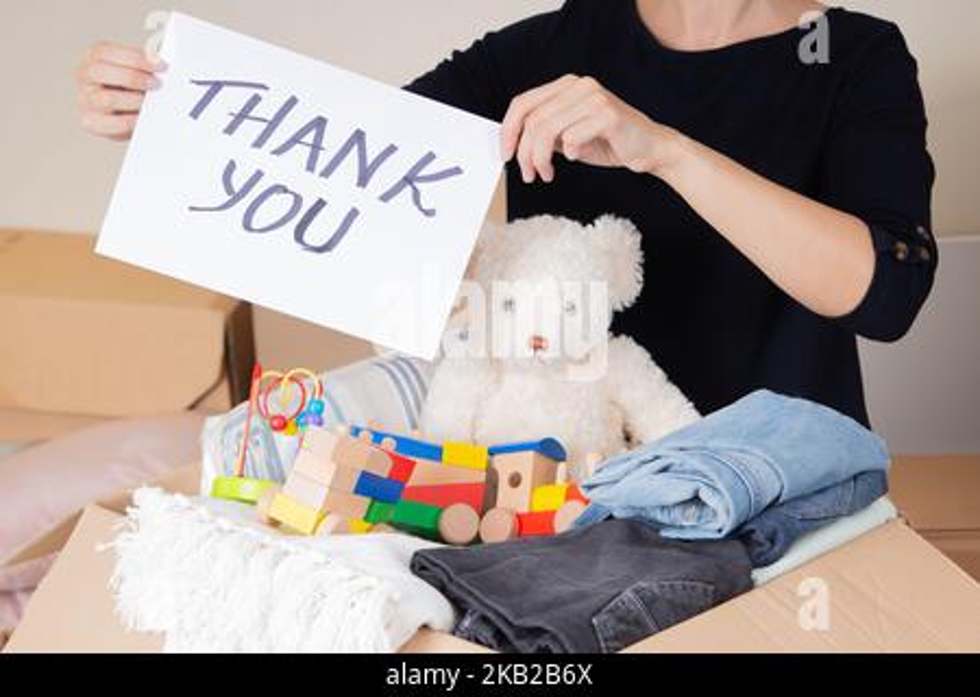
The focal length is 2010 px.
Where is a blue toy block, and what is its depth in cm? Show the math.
Pixel: (406, 445)
Edges: (351, 430), (441, 456)
Size in pixels = √((441 - 351)² + (456 - 430)²) = 94 px
Actual size ≈ 8.2 cm
Distance = focal length × actual size / size in pixels = 2010 × 8.2 / 94 = 175.3 cm
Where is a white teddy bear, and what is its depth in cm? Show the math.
Pixel: (552, 345)
Edges: (541, 216), (573, 475)
Size in pixels = √((573 - 541)² + (475 - 216)²) = 261 px
Actual size ≈ 25.0 cm
Distance = focal length × actual size / size in pixels = 2010 × 25.0 / 261 = 192.5 cm
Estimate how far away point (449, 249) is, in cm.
171.9
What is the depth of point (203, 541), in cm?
152.5
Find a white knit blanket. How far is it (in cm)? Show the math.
Pixel: (264, 584)
Edges: (116, 563), (451, 610)
Size in pixels = √((451 - 116)² + (610 - 563)²) = 338 px
Actual size ≈ 25.0 cm
Distance = focal length × actual size / size in pixels = 2010 × 25.0 / 338 = 148.7 cm
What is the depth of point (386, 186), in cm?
174.0
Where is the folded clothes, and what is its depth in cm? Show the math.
Pixel: (582, 587)
Edges: (417, 573), (748, 578)
Size in pixels = √((748 - 417)² + (578 - 573)²) = 331 px
Actual size ≈ 24.7 cm
Distance = focal length × actual size / size in pixels = 2010 × 24.7 / 331 = 150.0 cm
